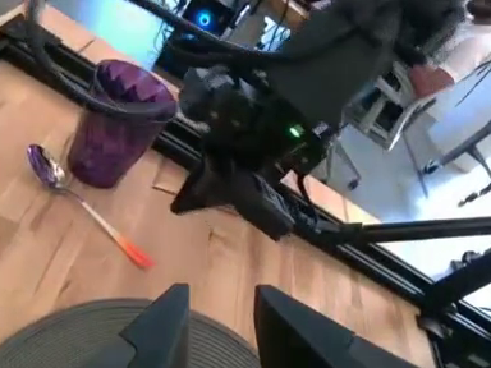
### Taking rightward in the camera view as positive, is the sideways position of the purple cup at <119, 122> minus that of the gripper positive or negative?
negative

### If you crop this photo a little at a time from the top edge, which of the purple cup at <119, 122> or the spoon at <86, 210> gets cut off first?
the purple cup

